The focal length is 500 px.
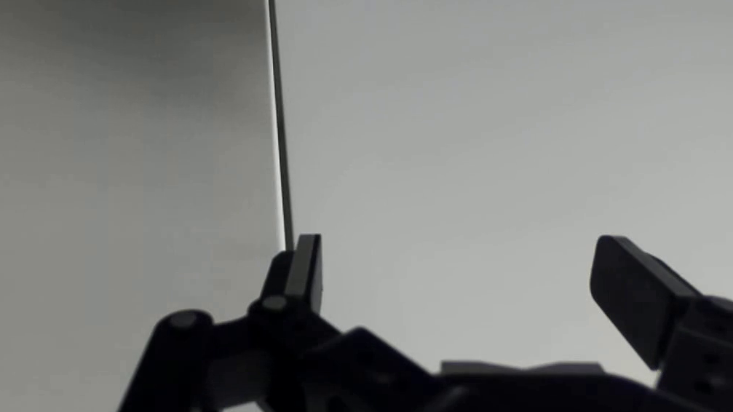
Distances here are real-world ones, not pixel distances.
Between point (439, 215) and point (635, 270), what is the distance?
17.2 centimetres

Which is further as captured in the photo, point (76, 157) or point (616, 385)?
point (76, 157)

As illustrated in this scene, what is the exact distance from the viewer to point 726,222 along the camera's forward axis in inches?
13.56

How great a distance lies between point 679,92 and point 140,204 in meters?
0.413

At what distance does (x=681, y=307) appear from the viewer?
0.394ft

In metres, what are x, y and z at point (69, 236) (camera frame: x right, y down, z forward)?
(-0.140, 0.015, 0.233)

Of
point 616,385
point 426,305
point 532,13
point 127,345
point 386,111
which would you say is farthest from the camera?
point 532,13

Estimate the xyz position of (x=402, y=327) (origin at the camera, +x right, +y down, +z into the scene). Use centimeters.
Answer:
(1.9, 6.4, 26.6)

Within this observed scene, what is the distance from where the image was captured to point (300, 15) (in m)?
0.371

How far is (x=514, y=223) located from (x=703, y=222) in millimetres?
138

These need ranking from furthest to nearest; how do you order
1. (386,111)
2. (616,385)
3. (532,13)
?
(532,13) > (386,111) > (616,385)

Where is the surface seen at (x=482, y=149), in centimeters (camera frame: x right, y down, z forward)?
(7.9, -3.9, 34.0)

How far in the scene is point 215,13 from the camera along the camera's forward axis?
0.329 metres

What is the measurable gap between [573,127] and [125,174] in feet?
0.985

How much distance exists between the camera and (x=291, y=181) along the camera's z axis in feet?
0.982

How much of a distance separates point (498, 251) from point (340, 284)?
9.9 cm

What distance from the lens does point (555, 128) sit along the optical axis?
362mm

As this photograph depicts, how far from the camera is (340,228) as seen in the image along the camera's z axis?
28.9 cm

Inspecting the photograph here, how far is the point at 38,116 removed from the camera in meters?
0.263

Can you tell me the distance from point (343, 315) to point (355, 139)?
0.118 m

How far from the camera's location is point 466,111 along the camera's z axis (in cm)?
35.6

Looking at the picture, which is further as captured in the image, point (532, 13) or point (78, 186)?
point (532, 13)

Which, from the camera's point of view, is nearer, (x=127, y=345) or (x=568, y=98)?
(x=127, y=345)
